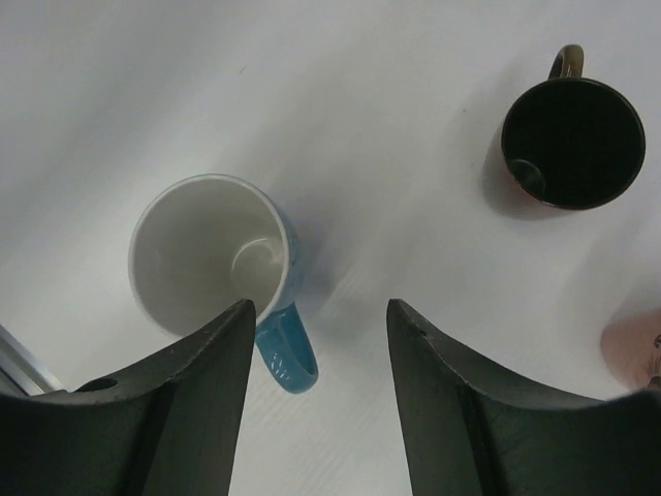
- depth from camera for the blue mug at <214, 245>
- 25.7 cm
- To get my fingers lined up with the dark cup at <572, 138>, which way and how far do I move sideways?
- 14.0 cm right
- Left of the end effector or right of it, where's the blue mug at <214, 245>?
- left
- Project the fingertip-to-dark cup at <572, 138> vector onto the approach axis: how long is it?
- 11.2 cm
